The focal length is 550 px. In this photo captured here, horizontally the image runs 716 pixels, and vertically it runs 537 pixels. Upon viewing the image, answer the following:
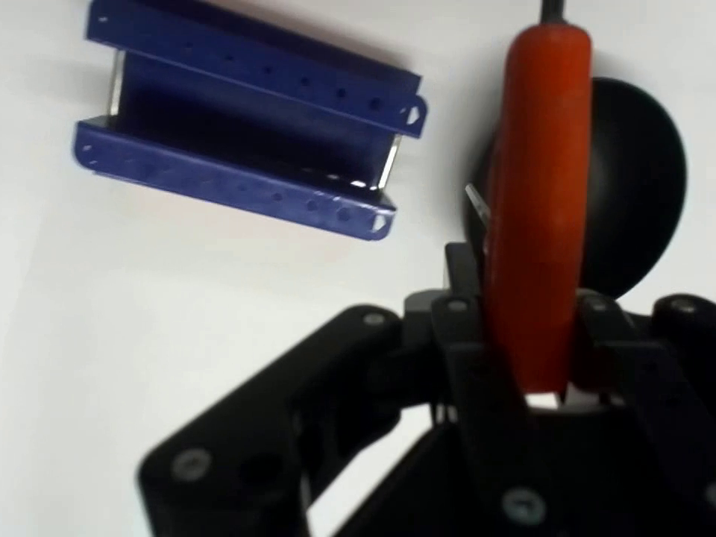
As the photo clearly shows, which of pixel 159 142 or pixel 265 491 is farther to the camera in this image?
pixel 159 142

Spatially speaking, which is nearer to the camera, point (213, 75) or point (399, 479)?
point (399, 479)

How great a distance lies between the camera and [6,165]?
1.343 feet

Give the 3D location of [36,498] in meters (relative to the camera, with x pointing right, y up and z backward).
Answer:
(-0.279, -0.201, -0.500)

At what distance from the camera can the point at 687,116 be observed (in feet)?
1.447

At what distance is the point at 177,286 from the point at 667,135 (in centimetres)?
39.6

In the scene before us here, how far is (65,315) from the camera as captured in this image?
45.0 cm

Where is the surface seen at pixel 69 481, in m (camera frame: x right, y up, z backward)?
(-0.250, -0.186, -0.497)

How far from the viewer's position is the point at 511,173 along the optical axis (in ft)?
0.400

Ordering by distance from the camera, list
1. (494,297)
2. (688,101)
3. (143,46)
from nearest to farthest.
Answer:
(494,297) → (143,46) → (688,101)

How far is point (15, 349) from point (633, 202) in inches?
20.18

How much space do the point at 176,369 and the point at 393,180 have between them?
24.1 cm

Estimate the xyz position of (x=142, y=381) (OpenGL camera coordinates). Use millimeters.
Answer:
(-179, -95, -474)

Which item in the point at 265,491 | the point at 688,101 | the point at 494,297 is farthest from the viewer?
the point at 688,101

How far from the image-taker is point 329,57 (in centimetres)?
38.6

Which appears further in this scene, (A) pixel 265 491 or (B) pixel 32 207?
(B) pixel 32 207

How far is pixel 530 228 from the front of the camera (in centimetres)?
11.9

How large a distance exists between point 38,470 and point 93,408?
0.254ft

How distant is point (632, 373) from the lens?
93 millimetres

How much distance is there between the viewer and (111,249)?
438mm

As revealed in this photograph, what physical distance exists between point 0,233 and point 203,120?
7.00 inches

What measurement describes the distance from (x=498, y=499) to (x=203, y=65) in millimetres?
329

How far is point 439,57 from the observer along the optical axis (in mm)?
416
